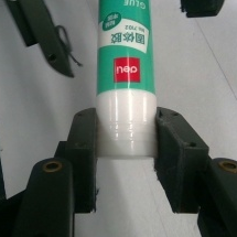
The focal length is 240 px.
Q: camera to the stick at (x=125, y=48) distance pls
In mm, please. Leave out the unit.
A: 83
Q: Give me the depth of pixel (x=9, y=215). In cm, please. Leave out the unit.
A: 6.2
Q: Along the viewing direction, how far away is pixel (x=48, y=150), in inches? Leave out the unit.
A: 7.6
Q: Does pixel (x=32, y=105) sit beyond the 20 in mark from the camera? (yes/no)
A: no
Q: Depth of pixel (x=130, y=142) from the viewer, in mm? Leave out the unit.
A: 77
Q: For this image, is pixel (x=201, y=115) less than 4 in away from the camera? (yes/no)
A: no
